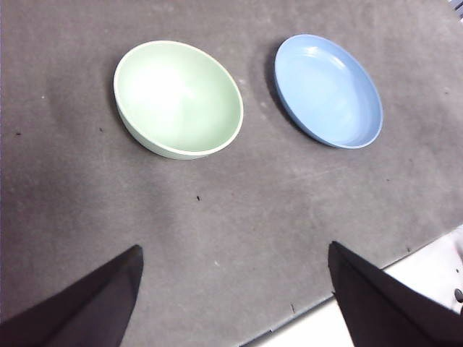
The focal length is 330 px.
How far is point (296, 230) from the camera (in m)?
0.41
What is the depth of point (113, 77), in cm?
37.5
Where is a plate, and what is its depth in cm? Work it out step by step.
Position in the image: (326, 90)
Opposite edges: (280, 46), (374, 140)
Size in pixels = √((374 − 280)² + (140 − 46)²) = 133 px
Actual size ≈ 20.0 cm
Distance = focal length × actual size / size in pixels = 330 × 20.0 / 133 = 49.6 cm
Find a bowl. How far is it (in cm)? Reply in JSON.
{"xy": [177, 98], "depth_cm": 39.0}
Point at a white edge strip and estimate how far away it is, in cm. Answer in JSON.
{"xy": [427, 275], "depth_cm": 47.7}
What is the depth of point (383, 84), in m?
0.61
